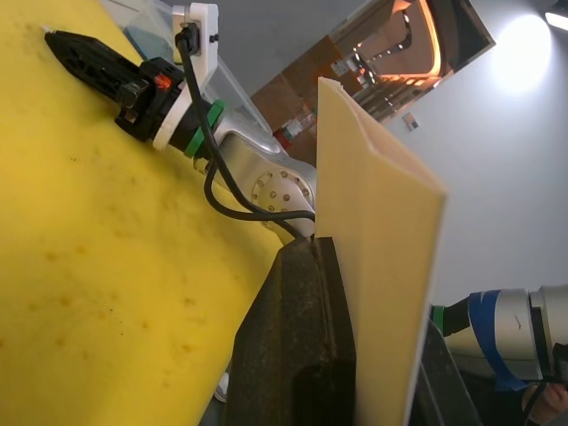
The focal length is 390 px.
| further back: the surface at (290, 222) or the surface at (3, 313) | The surface at (290, 222) |
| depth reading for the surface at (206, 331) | 26 cm |
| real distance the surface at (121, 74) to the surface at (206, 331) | 19 cm |
